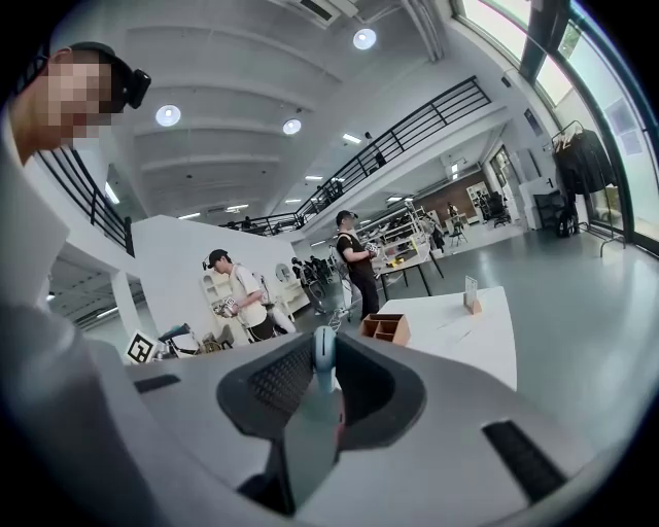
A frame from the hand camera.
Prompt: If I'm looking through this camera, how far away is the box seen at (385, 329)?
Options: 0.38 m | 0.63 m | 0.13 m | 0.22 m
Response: 0.63 m

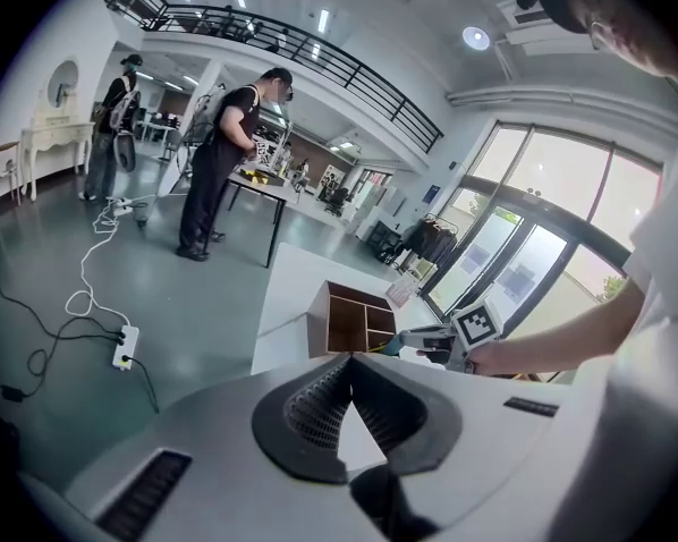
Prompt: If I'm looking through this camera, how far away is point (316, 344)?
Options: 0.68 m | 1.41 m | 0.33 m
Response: 0.33 m

